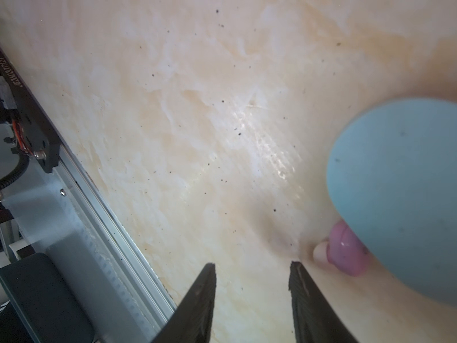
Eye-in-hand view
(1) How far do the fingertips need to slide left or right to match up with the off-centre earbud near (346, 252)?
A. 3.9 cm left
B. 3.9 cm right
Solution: B.
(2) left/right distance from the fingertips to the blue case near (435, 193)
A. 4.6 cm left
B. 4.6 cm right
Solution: B.
